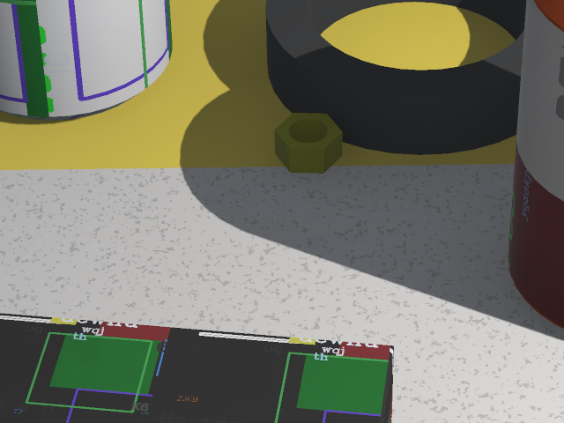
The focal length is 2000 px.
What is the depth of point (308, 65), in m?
0.659
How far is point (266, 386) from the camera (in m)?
0.513
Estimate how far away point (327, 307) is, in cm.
60.4
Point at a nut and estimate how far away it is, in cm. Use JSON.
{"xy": [308, 143], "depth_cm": 64.9}
